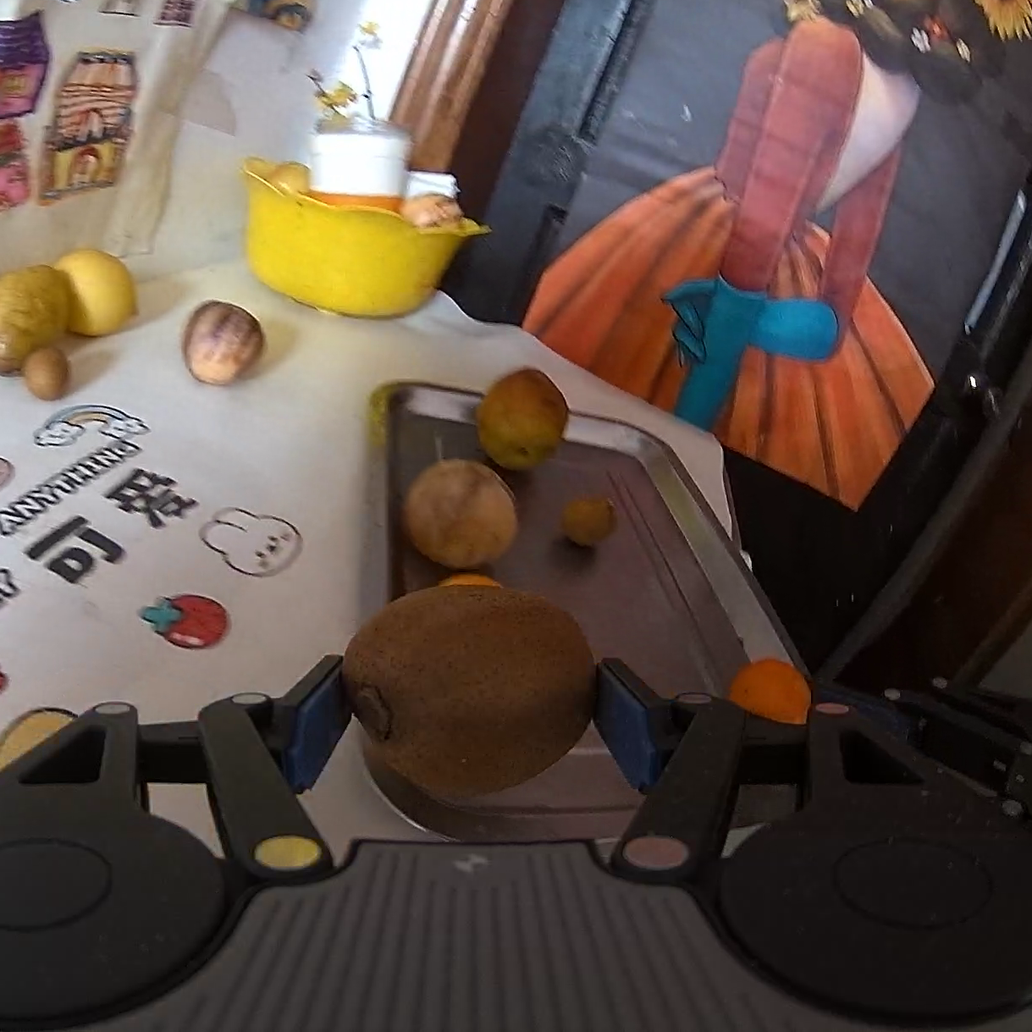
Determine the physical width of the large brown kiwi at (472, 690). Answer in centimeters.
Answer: 5.3
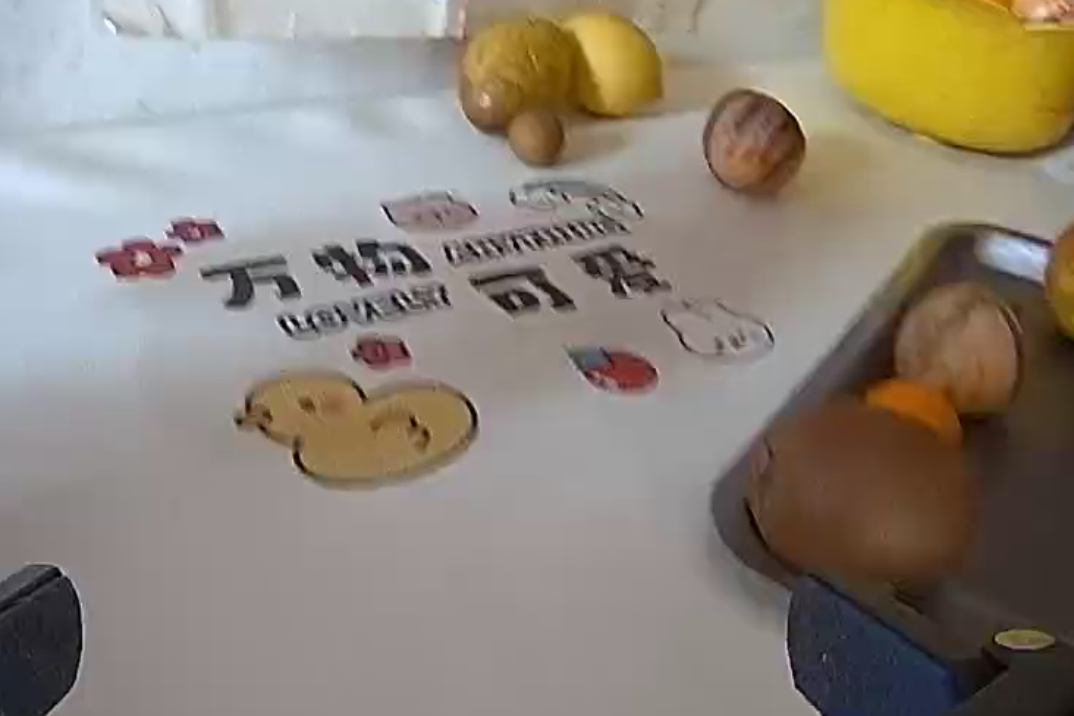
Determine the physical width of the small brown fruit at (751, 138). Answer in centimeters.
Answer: 4.8
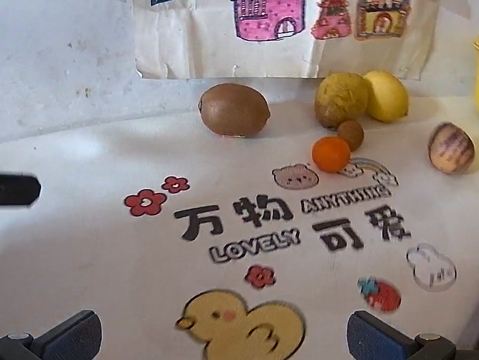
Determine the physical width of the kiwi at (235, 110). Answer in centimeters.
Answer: 6.5
